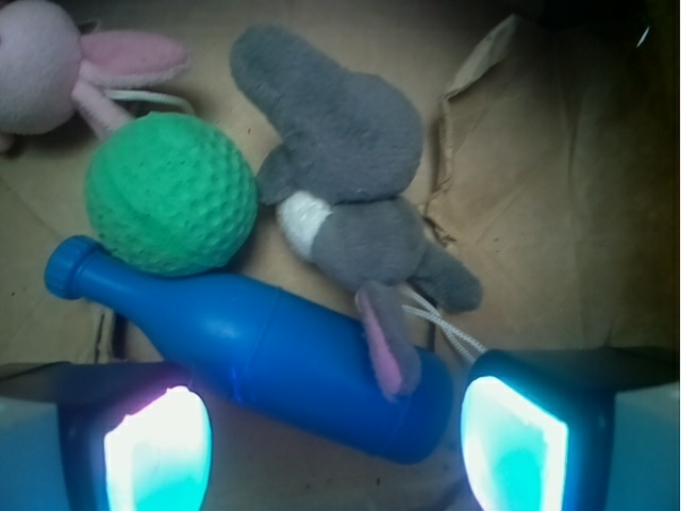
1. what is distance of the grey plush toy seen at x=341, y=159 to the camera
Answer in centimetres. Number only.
8.3
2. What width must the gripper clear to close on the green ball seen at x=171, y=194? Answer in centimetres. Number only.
4.1
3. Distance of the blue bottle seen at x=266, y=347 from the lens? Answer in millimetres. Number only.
84
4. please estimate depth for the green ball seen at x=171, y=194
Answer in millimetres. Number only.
76
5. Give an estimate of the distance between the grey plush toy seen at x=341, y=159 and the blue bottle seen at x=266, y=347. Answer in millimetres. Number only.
48
